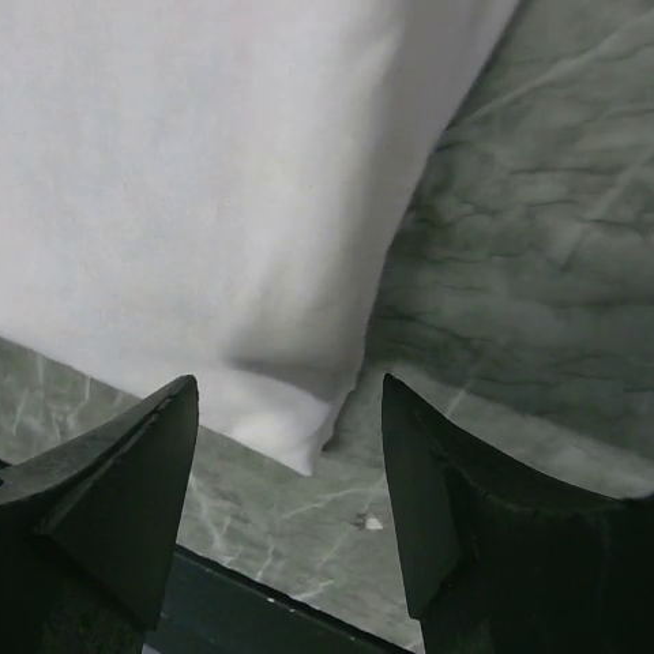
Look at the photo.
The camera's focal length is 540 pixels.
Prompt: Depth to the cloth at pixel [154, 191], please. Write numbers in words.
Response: Five inches

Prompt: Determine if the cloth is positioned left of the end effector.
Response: Yes

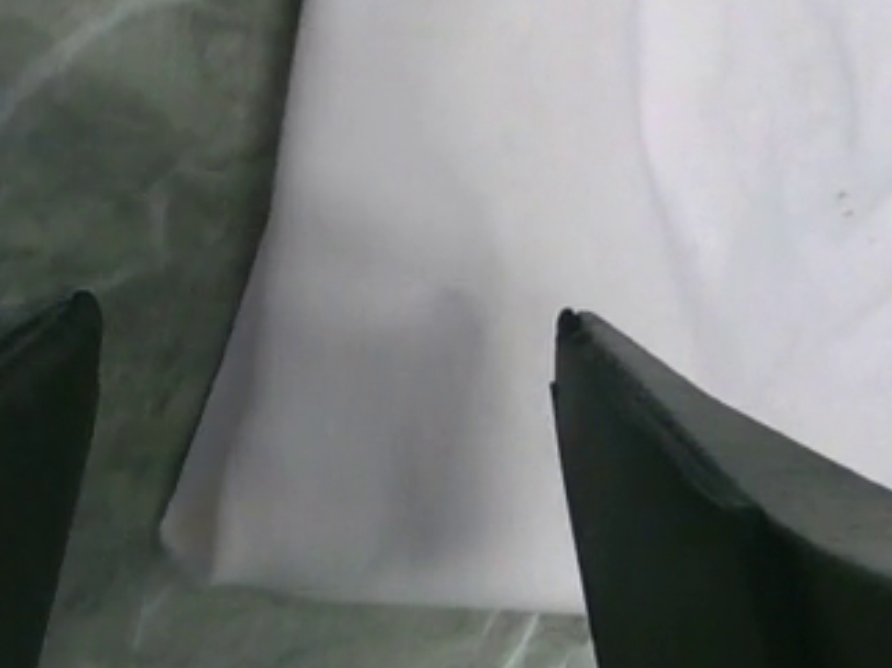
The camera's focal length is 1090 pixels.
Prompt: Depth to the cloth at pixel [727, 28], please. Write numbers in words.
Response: Nine inches

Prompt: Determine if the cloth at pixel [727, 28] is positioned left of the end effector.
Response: No

